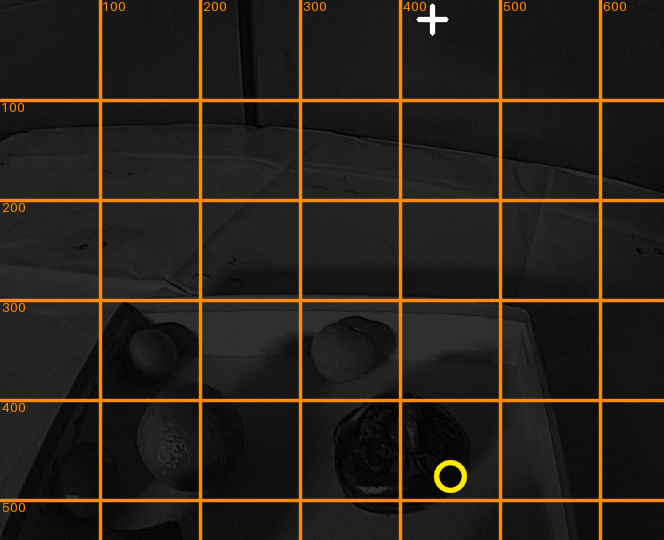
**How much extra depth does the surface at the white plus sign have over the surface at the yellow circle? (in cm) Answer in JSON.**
{"answer_cm": 26.2}

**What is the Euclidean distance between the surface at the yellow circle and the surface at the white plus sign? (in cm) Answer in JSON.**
{"answer_cm": 38.0}

